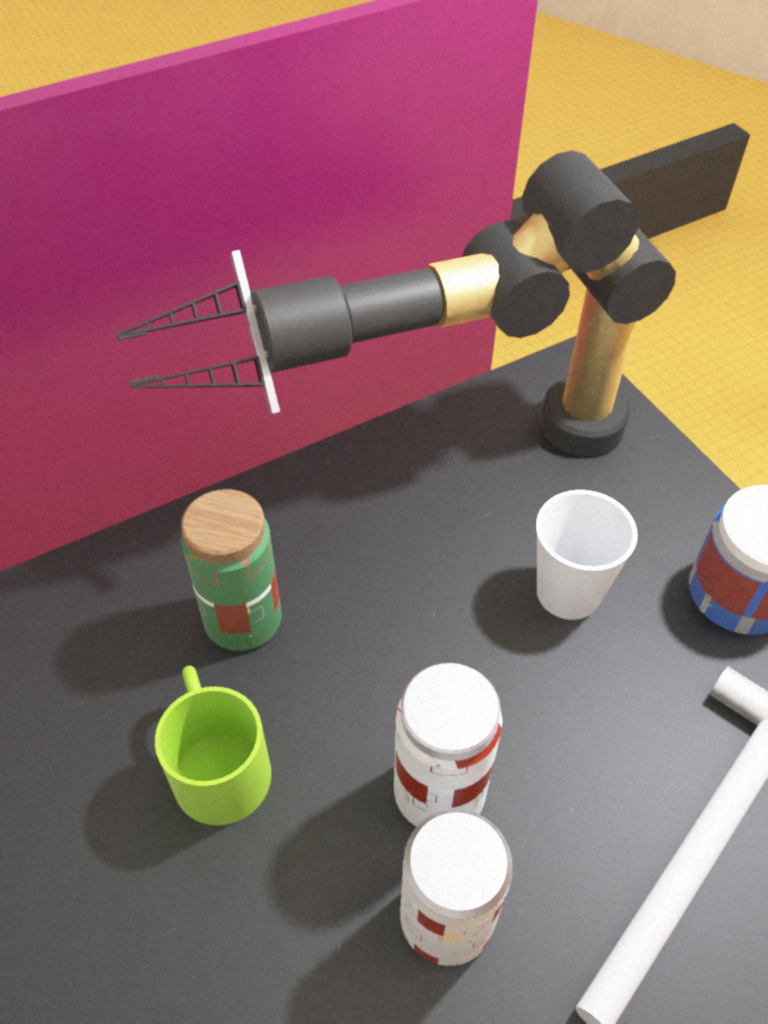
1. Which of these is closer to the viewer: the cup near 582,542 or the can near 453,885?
The can.
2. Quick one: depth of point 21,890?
~68.9 cm.
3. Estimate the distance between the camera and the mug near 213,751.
~75.0 cm.
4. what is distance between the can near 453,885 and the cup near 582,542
~35.2 cm.
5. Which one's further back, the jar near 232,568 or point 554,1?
Point 554,1.
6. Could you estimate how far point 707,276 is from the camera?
~229.5 cm.
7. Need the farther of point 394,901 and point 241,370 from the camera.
Point 241,370.
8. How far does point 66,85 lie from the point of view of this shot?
~76.4 cm.
